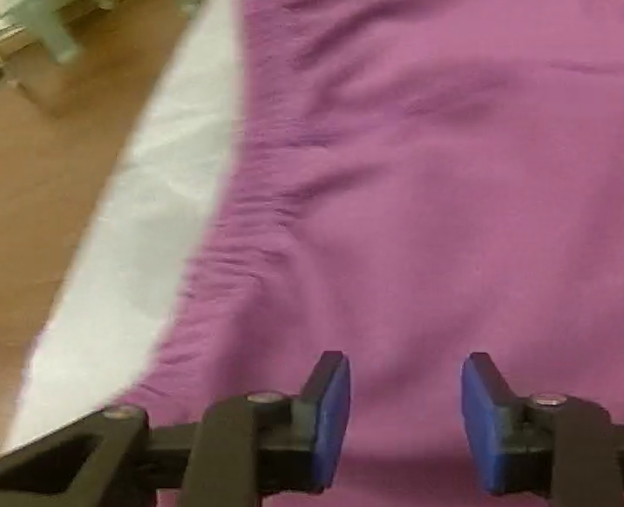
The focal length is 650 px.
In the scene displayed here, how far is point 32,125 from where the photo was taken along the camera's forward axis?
5.567 ft

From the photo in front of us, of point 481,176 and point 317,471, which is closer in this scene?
point 317,471

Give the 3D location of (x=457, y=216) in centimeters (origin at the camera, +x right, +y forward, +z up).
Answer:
(4.9, 21.8, 1.3)

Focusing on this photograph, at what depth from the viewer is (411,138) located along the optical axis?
0.25m

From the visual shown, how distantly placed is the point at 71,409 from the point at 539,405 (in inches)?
8.87

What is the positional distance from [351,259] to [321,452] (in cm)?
13.2

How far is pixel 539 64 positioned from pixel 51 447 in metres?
0.23

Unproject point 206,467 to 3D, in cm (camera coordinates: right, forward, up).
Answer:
(-1.5, 8.3, -2.8)

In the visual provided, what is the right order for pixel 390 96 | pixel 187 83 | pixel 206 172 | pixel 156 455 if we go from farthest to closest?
1. pixel 187 83
2. pixel 206 172
3. pixel 390 96
4. pixel 156 455

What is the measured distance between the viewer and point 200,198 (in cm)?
32.2

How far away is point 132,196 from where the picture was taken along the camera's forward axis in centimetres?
35.2

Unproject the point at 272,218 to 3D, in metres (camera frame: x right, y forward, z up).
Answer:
(-0.016, 0.254, 0.014)

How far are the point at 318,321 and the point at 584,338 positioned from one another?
3.38 inches

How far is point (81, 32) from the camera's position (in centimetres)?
200.3

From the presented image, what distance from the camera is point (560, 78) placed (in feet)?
0.78

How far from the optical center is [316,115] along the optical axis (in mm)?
288

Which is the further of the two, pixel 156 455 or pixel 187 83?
pixel 187 83

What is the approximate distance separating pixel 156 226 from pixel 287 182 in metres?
0.09

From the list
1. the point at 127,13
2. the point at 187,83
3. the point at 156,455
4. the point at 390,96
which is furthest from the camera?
the point at 127,13

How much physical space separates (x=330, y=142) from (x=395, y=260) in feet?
0.26

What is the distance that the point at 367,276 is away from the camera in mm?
217

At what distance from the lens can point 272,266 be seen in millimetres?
237

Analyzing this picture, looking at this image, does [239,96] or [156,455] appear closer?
[156,455]
